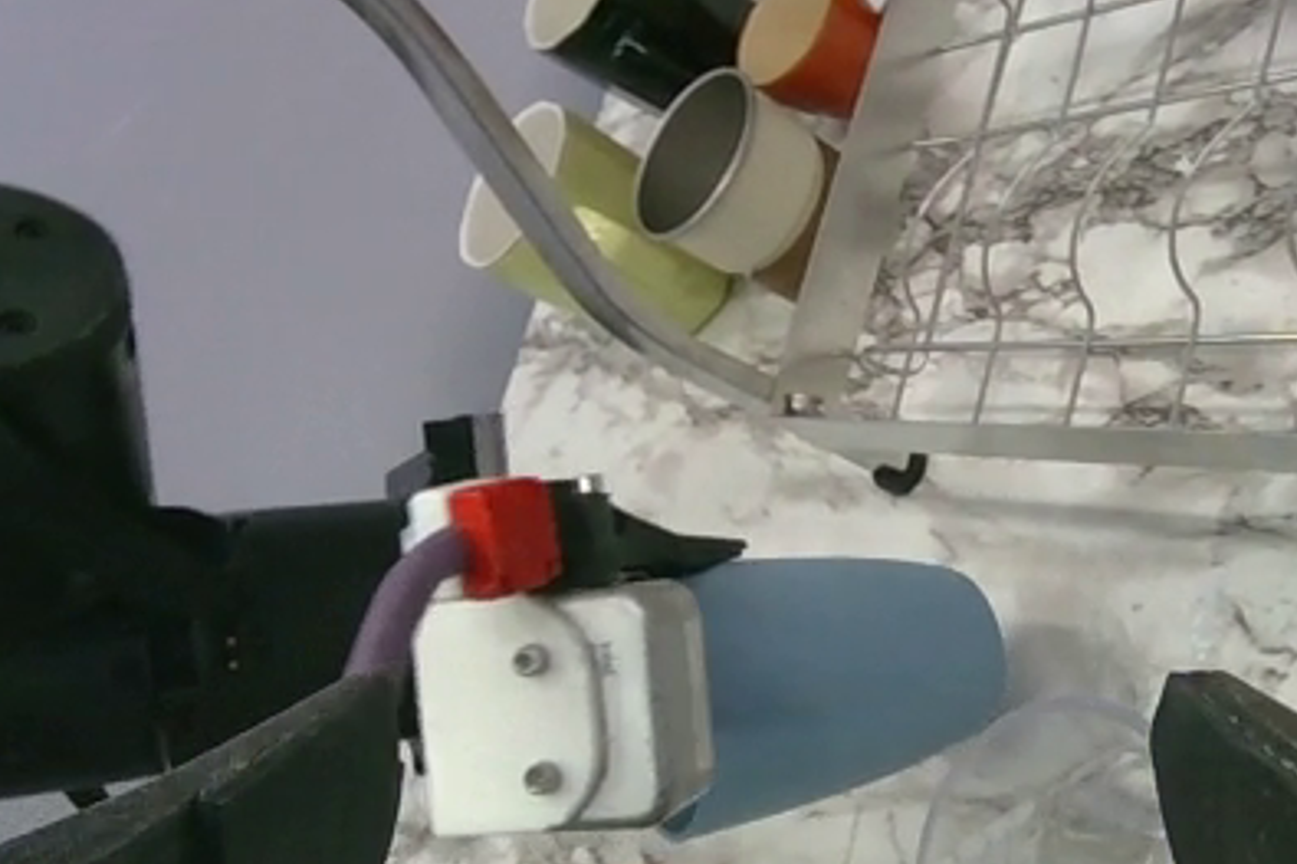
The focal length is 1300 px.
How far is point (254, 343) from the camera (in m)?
0.725
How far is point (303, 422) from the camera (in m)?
0.746
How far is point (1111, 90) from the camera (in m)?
0.487
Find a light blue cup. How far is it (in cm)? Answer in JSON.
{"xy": [848, 665], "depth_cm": 34.8}
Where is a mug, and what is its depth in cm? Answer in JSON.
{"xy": [628, 4], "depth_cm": 58.4}
